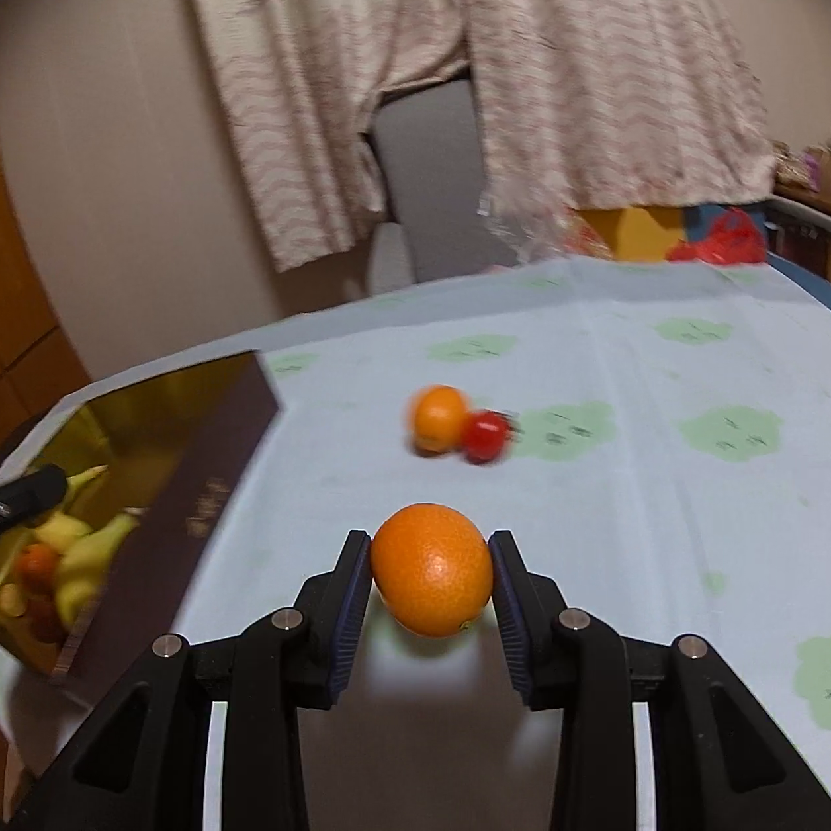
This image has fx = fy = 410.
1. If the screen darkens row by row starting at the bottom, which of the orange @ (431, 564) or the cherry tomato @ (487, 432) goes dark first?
the orange
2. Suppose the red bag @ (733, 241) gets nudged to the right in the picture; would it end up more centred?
no
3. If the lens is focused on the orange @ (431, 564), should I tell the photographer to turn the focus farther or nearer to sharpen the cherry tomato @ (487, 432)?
farther
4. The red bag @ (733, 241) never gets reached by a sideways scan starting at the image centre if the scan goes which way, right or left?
left
